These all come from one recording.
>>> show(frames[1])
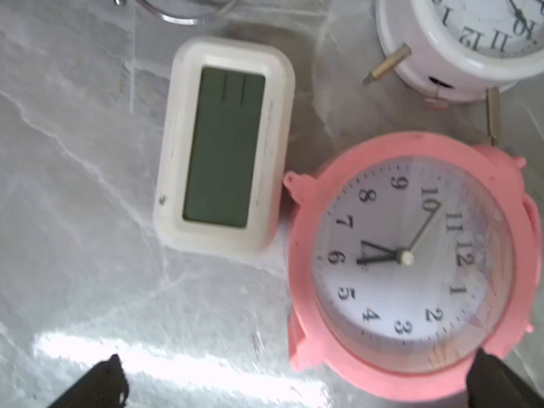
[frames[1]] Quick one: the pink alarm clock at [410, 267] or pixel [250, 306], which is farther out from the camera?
Pixel [250, 306] lies farther out.
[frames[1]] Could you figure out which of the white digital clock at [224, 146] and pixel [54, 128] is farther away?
The more distant is pixel [54, 128].
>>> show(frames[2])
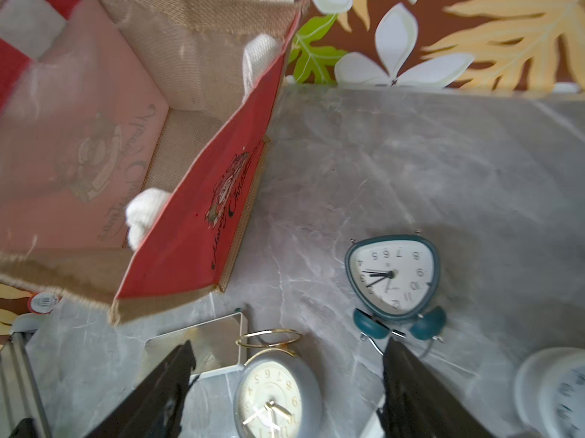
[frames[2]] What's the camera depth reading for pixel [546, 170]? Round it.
Approximately 11 in.
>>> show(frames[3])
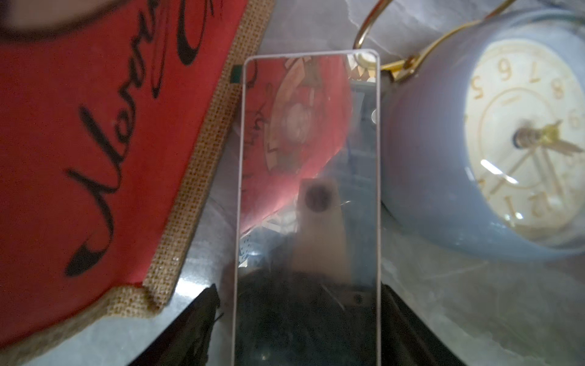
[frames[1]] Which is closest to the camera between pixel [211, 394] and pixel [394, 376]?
Pixel [394, 376], it seems.
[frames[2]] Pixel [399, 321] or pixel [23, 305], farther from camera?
Pixel [23, 305] sits farther back.
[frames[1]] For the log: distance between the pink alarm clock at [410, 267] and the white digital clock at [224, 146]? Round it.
It's about 4 in.
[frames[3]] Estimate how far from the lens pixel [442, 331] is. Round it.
Roughly 4 in from the viewpoint.
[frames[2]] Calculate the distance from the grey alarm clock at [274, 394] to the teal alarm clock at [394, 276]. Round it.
I get 6 in.
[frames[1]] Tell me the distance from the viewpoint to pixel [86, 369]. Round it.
Its depth is about 8 in.
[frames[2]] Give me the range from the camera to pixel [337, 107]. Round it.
18 in, roughly.
